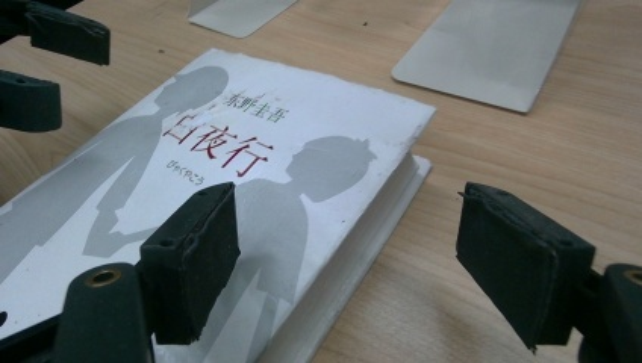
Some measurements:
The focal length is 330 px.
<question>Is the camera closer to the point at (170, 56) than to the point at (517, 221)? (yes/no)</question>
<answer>No</answer>
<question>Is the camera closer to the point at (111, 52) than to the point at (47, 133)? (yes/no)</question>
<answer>No</answer>
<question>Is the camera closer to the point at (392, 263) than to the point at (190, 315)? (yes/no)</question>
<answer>No</answer>
